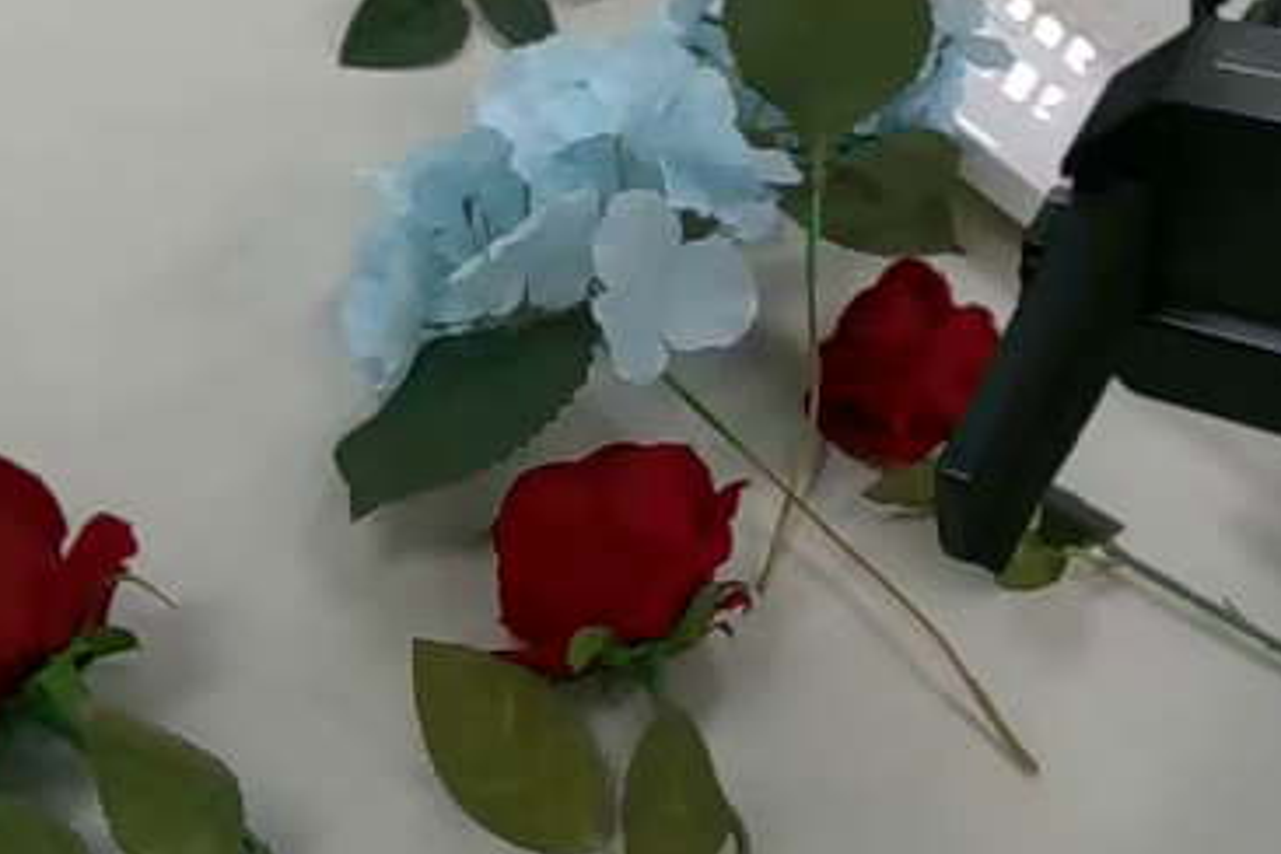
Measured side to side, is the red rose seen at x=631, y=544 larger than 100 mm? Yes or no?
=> No
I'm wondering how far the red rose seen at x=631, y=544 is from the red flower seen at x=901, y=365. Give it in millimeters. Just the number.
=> 159
